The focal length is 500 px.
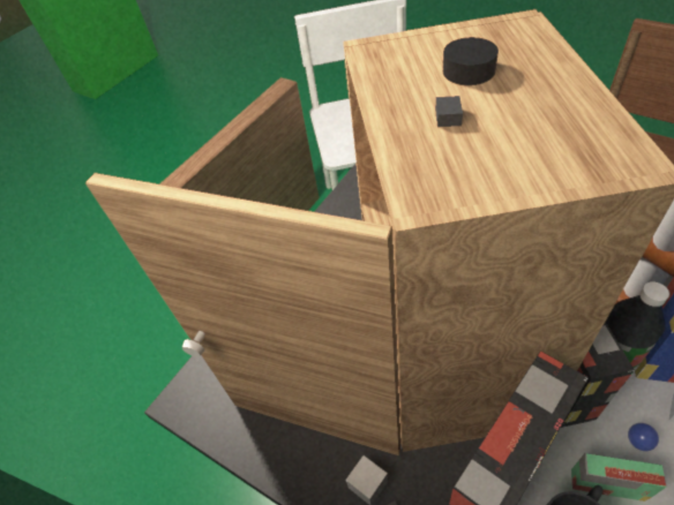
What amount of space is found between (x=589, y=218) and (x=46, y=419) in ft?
6.73

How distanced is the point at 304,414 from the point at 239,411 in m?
0.14

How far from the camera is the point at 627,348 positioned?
0.70 m

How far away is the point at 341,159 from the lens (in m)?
1.92

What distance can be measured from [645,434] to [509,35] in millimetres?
583

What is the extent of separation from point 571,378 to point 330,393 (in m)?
0.29

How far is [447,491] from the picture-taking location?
2.373 ft

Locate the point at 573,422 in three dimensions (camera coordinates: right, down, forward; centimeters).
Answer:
(36.0, 26.0, 75.2)

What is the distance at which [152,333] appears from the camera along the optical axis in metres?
2.06

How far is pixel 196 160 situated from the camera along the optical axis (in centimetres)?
171.7

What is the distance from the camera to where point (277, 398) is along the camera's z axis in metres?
0.74

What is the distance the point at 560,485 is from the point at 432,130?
568 millimetres

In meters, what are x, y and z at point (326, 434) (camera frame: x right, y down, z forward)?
(-0.018, 0.292, 0.799)

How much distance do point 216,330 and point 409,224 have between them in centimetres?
33.7

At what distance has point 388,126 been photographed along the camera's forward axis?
0.46 metres

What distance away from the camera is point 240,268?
1.588 ft

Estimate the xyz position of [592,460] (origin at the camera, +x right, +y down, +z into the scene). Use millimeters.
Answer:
(342, 279, 658)

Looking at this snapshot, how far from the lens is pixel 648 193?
383 millimetres
